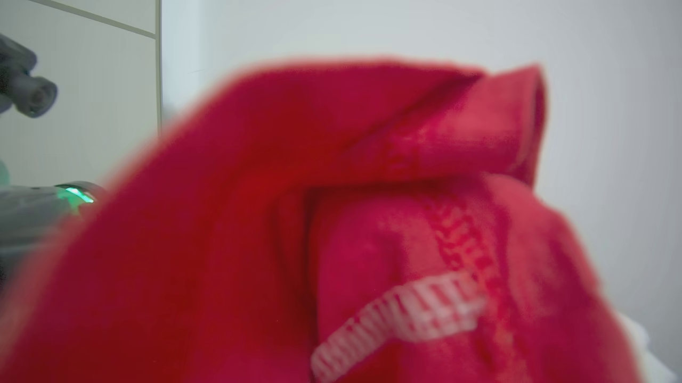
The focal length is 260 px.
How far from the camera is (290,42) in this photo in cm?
70.1

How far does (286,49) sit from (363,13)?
0.779 feet

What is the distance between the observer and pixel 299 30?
0.68 metres

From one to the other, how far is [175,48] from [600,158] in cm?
108.3

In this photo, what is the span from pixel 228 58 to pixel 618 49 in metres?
0.95

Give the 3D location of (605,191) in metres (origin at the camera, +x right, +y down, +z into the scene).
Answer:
(0.462, -0.034, 0.429)

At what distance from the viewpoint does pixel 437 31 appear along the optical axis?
0.52 m

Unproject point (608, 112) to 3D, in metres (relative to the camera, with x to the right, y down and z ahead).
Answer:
(0.450, -0.165, 0.409)

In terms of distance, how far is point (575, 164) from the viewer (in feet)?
1.46

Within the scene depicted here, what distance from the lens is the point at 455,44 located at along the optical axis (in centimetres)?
50.8

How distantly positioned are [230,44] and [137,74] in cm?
30.0

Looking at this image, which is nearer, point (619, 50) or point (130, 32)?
point (619, 50)

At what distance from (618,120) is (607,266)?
0.25 meters

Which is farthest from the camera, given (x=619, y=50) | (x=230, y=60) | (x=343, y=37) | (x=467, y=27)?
(x=230, y=60)

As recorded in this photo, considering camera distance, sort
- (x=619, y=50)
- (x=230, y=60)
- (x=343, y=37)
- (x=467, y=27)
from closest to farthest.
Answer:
(x=619, y=50) < (x=467, y=27) < (x=343, y=37) < (x=230, y=60)

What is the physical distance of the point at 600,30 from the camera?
1.289 ft

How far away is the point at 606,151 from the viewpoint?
0.42 meters

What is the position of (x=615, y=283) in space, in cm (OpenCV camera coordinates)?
(49.8, 13.2, 44.1)

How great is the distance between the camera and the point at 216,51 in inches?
33.63

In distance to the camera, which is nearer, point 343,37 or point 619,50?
point 619,50

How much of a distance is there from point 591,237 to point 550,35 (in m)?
0.36

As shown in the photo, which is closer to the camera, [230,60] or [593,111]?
[593,111]

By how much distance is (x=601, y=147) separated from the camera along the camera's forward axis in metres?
0.42
